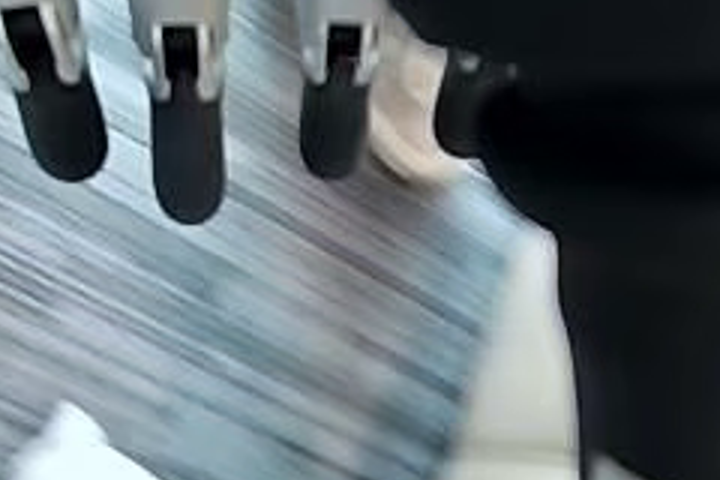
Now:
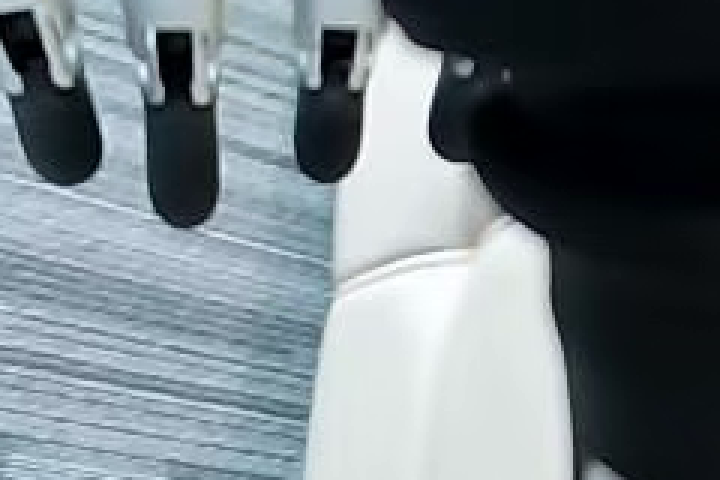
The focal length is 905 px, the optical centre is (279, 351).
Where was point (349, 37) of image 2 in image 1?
on the gripper
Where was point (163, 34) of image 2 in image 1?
on the gripper
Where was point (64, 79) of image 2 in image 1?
on the gripper
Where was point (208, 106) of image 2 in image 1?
on the gripper
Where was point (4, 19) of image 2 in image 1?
on the gripper
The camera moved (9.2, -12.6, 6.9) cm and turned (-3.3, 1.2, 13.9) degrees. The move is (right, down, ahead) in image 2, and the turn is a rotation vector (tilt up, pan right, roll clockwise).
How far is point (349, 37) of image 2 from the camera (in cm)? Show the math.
Same point in image 1: it moves with the camera, so can't triangulate
Depth by eye ≈ 14.3 cm
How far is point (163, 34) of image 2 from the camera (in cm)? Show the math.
Same point in image 1: it moves with the camera, so can't triangulate
Depth by eye ≈ 15.2 cm
